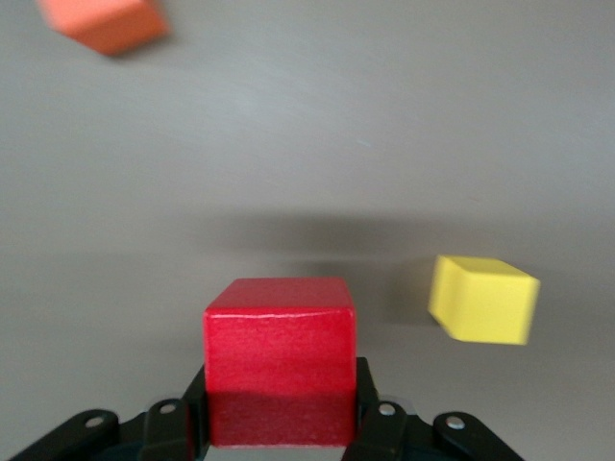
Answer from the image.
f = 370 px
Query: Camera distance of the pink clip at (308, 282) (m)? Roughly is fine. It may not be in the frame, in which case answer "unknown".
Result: unknown
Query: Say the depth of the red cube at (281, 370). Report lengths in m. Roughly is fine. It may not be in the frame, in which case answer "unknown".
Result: 0.12m.
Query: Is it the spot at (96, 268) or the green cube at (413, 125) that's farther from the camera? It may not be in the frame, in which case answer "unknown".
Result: unknown
